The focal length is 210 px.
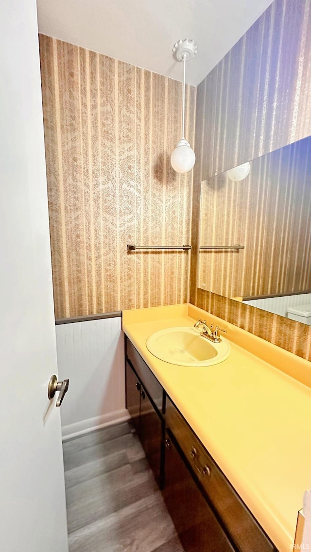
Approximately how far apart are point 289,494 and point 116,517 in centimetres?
102

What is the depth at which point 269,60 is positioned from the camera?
3.12ft

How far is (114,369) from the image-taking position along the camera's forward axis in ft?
5.03

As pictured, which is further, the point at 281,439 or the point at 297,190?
the point at 297,190

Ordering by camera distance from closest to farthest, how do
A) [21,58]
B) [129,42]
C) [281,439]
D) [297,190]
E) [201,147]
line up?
[21,58] → [281,439] → [297,190] → [129,42] → [201,147]

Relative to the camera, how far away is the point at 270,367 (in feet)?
3.19

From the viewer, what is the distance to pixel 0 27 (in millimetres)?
369

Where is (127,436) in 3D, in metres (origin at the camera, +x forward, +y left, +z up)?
(1.47, 0.20, -1.11)

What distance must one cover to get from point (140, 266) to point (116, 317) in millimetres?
388

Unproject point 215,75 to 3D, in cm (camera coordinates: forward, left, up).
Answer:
(127, -35, 120)

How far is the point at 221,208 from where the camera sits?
4.31 ft

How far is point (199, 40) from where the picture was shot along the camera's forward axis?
1.10 m

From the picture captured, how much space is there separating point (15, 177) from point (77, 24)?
1.20 m

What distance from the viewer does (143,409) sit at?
1209mm

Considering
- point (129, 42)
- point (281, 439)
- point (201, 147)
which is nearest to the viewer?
point (281, 439)

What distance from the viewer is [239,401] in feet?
2.45

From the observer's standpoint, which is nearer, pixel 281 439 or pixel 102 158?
pixel 281 439

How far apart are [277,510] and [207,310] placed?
3.47 feet

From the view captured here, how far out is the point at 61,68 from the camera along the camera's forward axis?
3.76ft

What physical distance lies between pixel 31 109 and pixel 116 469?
5.60 feet

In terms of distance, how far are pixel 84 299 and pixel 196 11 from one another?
1549mm

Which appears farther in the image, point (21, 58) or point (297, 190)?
point (297, 190)

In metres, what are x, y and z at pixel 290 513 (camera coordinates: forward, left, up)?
(0.43, -0.27, -0.48)
